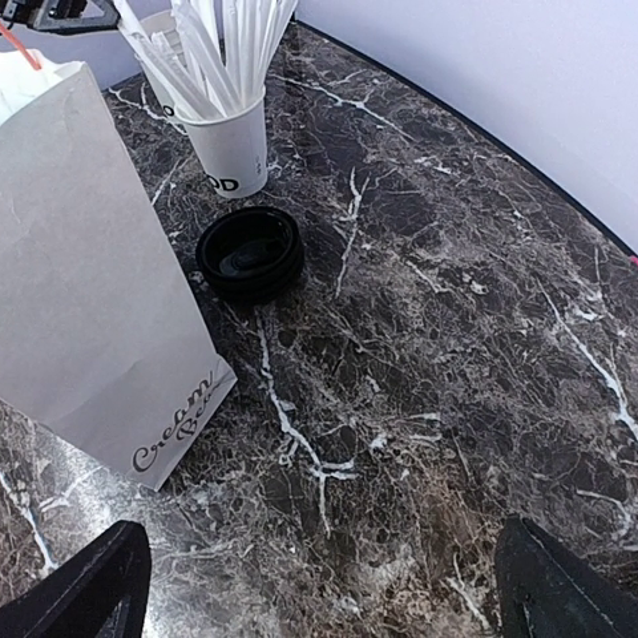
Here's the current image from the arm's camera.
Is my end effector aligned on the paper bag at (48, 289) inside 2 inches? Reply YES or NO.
NO.
